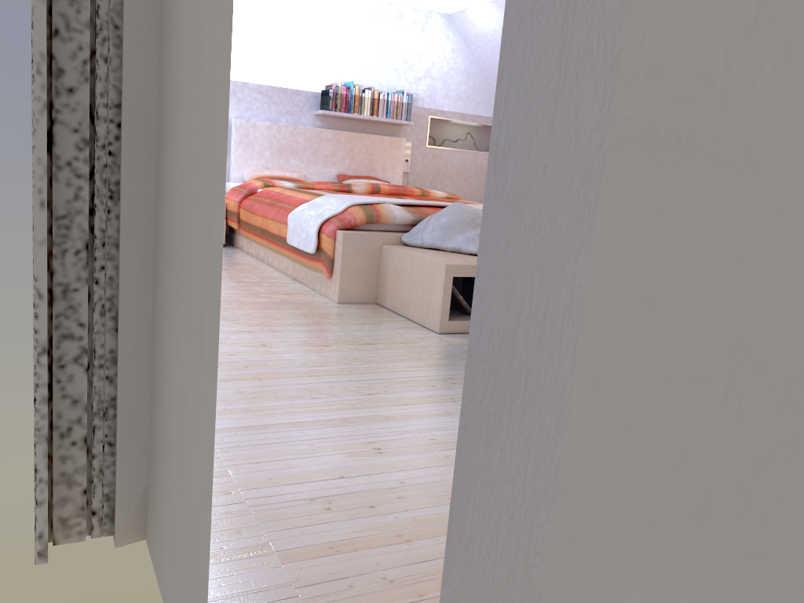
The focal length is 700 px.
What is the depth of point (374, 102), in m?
6.34
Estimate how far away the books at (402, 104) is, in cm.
655.3
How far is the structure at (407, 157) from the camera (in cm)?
680.3
